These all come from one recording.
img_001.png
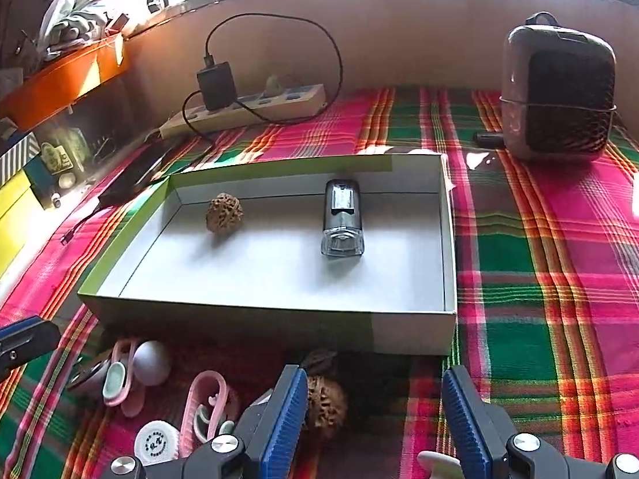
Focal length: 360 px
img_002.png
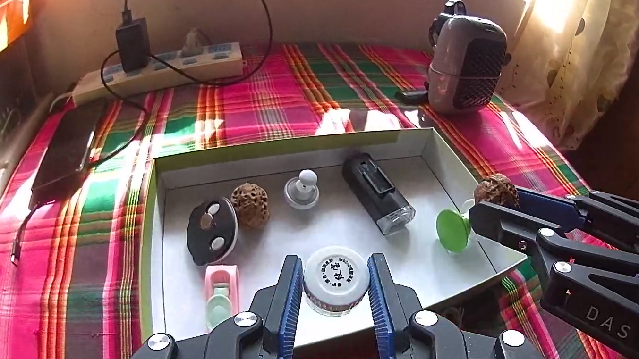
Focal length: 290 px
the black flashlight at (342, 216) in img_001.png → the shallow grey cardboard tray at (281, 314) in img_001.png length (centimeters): 8.8
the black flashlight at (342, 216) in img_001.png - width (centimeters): 2.3
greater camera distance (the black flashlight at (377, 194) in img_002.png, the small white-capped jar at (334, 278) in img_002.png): black flashlight
